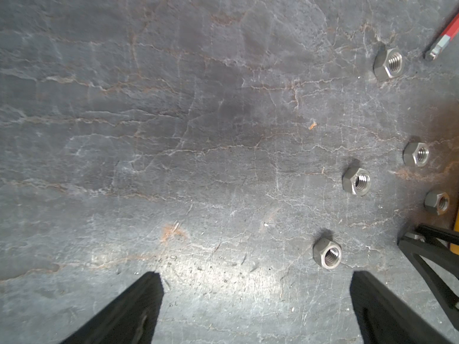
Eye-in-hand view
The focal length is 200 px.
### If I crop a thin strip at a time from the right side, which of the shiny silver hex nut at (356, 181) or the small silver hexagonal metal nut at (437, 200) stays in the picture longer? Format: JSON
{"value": "the shiny silver hex nut"}

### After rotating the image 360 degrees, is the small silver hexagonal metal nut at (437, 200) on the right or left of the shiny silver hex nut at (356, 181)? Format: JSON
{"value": "right"}

